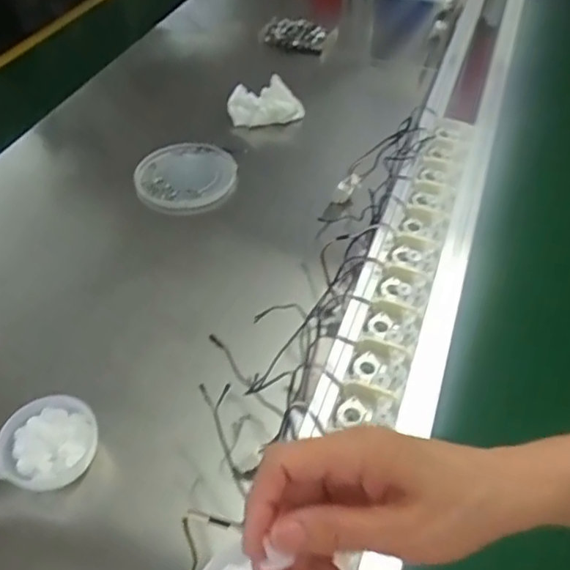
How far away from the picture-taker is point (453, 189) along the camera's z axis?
2.289ft

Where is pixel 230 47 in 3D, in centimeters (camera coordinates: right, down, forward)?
(-14.5, -62.8, 152.8)

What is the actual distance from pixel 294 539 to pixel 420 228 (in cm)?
44.7

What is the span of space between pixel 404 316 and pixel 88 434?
0.351m

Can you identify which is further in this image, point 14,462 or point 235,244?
point 235,244

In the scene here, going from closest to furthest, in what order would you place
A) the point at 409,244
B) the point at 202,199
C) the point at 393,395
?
the point at 393,395 < the point at 409,244 < the point at 202,199

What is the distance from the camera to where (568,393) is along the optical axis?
0.475 m

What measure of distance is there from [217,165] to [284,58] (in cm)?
55.8

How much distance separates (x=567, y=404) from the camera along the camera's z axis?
1.573ft

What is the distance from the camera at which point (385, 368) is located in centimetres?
50.8

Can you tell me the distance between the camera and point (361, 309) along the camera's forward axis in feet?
1.803

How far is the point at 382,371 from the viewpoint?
1.665 ft

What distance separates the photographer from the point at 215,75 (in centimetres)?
168.4

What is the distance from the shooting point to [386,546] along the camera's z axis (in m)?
0.254

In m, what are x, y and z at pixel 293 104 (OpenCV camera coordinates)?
(0.016, -0.346, 1.107)

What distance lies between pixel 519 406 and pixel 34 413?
0.487m

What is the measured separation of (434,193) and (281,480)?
50.1 cm

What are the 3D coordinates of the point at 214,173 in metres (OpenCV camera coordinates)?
(-0.120, -0.190, 0.984)

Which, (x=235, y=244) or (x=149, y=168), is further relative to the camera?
(x=235, y=244)

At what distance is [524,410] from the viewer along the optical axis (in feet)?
1.637

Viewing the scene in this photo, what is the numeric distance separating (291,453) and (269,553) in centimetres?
4.7

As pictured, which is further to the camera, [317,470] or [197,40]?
[197,40]

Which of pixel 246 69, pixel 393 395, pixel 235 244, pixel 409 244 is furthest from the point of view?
pixel 246 69
